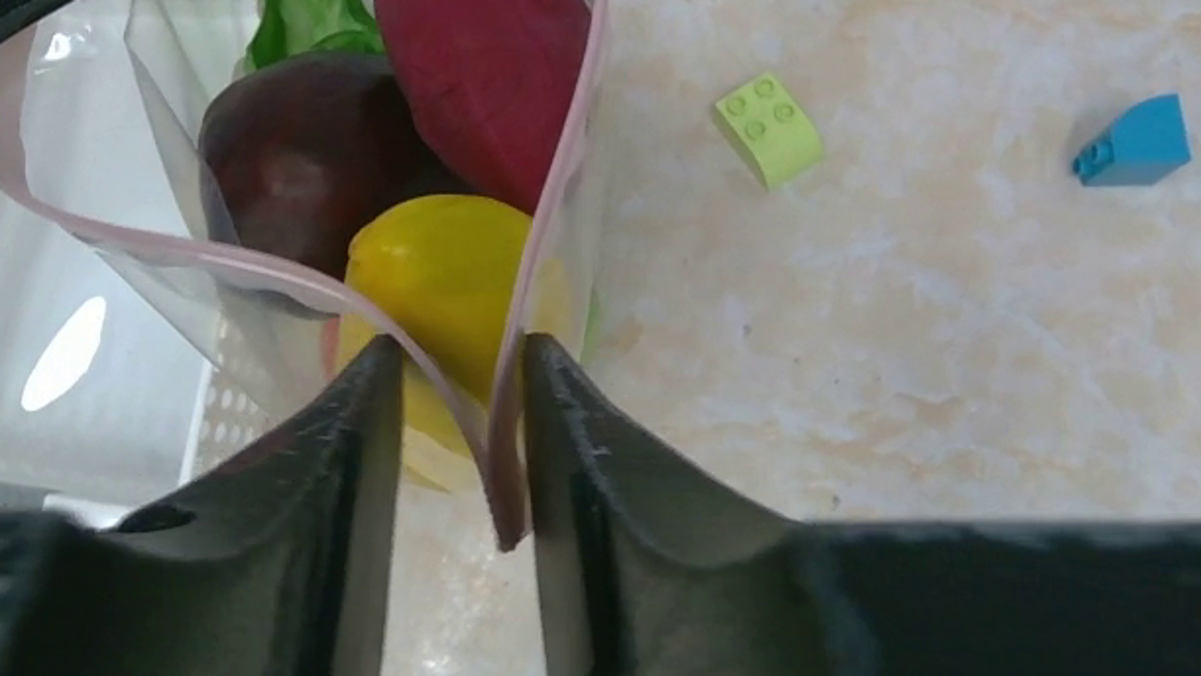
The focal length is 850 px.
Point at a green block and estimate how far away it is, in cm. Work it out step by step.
Location: (767, 130)
Edge pixels: (737, 87), (801, 172)
Span in pixels = sqrt((801 - 737)**2 + (172 - 87)**2) = 106 px
Real span ~ 5.1 cm
Depth = focal length * real span / span in pixels = 850 * 5.1 / 106 = 40.9 cm
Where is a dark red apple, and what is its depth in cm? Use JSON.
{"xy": [311, 150], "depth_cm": 18.9}
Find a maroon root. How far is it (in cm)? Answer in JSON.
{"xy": [482, 32], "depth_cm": 18.0}
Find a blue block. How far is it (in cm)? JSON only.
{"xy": [1137, 140], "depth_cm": 36.4}
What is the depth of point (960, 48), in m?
0.421
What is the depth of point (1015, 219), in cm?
39.3
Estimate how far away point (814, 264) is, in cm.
40.5
